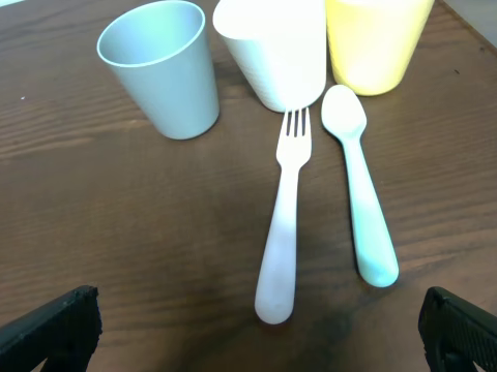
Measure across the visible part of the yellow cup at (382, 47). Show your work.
Physical span ≈ 6.0 cm
Endpoints: (329, 47), (414, 47)
Apparent span = 414 − 329 = 85 px
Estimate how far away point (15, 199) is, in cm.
27.3
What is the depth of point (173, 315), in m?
0.200
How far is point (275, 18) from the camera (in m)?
0.239
